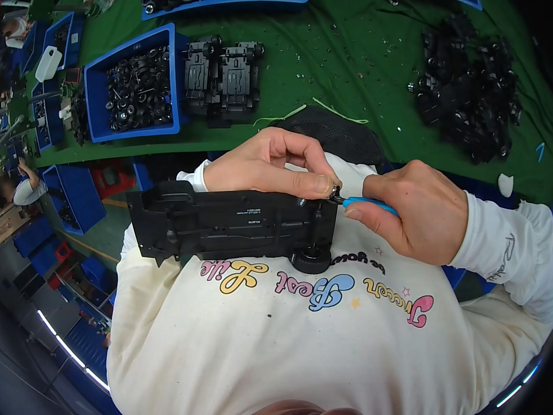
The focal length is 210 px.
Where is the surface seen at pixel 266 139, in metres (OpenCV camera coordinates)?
(-0.009, -0.064, 0.193)

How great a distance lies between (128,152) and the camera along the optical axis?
0.739 meters

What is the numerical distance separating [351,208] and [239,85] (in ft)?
1.540

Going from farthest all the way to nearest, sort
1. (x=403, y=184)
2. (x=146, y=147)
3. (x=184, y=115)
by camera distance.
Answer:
(x=146, y=147)
(x=184, y=115)
(x=403, y=184)

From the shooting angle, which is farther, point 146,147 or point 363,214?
point 146,147

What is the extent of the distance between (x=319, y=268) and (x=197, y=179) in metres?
0.144

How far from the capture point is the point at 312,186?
0.165 m

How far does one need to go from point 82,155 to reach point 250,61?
1.091 m

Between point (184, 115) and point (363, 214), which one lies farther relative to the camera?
point (184, 115)

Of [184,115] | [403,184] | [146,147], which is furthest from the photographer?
[146,147]

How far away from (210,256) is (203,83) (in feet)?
1.529

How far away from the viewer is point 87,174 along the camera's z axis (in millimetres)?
1280

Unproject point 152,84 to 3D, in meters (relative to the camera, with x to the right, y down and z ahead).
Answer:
(-0.379, -0.388, 0.505)

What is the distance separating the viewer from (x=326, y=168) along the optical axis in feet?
0.604

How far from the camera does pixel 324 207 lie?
0.190 metres

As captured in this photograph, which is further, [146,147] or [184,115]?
[146,147]

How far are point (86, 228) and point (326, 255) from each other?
1928mm

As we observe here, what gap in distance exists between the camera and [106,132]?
0.630 meters

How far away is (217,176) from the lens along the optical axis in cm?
17.7

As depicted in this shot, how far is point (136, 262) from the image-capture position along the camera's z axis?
23.1 cm

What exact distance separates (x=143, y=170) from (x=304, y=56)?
102.7cm

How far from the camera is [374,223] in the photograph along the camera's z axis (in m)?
0.153

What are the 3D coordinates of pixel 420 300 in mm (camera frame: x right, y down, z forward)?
(162, 102, 179)
